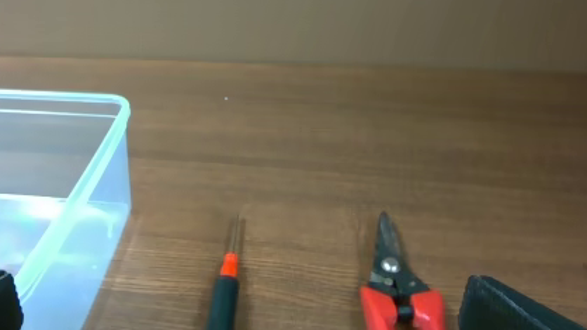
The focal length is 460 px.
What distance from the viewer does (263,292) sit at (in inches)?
12.41

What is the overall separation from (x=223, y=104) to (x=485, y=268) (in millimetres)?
312

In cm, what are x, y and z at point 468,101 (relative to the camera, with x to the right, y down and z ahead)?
(20.5, -7.6, 56.1)

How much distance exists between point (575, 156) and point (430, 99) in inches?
6.18

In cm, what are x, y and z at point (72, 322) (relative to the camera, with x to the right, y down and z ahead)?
(-13.7, 9.8, 27.6)

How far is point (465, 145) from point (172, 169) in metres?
0.29

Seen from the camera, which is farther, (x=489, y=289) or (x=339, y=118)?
(x=339, y=118)

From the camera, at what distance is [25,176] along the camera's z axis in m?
0.36

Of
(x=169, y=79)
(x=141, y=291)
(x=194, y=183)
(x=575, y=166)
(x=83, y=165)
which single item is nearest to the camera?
(x=141, y=291)

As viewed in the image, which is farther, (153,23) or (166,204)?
(153,23)

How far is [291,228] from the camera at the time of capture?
367 mm

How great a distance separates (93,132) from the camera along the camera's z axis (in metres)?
0.34

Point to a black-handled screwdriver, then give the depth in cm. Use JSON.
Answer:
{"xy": [222, 308], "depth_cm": 28.1}

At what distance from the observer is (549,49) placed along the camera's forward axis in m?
0.63

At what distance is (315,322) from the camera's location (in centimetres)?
30.0

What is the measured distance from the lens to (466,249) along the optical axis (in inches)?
14.28

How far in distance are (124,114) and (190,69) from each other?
304 millimetres

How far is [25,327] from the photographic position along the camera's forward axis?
21.3 centimetres
